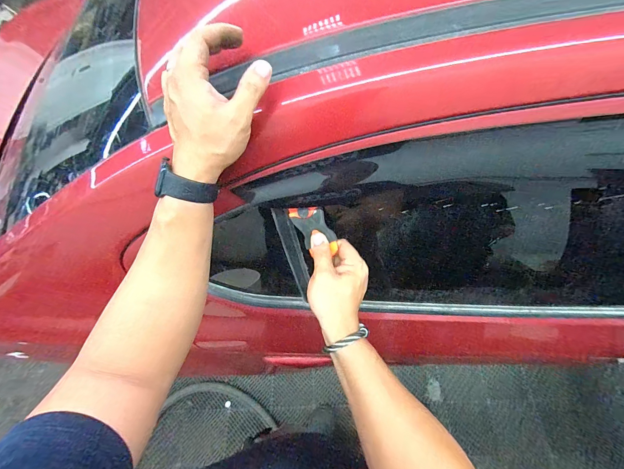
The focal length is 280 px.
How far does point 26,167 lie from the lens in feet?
2.06

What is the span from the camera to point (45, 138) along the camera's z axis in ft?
2.04

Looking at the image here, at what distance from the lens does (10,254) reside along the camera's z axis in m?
0.64

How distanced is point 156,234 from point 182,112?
0.12 meters

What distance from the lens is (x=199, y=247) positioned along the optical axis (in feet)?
1.04

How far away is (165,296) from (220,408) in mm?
1366

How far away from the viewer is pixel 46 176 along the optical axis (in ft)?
2.04

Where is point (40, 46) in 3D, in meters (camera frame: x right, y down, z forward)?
(-1.087, -0.752, 1.128)

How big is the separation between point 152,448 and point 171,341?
1448 mm

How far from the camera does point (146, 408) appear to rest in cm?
29.9

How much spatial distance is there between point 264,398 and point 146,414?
1249mm

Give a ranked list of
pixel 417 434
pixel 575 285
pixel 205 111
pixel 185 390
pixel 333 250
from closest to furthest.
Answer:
pixel 205 111
pixel 417 434
pixel 333 250
pixel 575 285
pixel 185 390

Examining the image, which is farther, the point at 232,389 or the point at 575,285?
the point at 232,389

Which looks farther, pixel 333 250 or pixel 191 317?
pixel 333 250

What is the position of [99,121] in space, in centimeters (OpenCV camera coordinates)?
(-48.4, -25.8, 64.3)

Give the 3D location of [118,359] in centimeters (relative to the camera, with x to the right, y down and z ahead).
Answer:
(-19.7, 12.7, 29.0)

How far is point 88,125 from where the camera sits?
62.7cm

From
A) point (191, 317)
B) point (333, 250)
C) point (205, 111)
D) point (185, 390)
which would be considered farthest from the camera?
point (185, 390)

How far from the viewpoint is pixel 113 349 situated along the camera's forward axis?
0.960 ft

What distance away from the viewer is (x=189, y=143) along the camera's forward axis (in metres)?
0.27

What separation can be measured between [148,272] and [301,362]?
1.594 feet

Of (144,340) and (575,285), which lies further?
(575,285)

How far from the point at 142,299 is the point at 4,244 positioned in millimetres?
574
